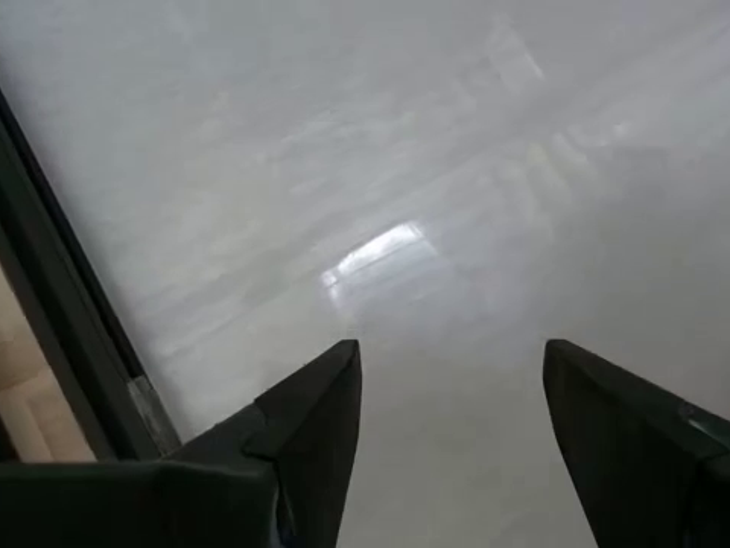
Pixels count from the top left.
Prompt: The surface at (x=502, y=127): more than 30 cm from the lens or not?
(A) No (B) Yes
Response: (A)

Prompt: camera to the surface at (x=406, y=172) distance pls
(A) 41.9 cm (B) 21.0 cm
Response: (B)

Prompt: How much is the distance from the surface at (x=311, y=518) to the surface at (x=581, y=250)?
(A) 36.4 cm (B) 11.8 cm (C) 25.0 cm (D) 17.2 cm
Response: (D)

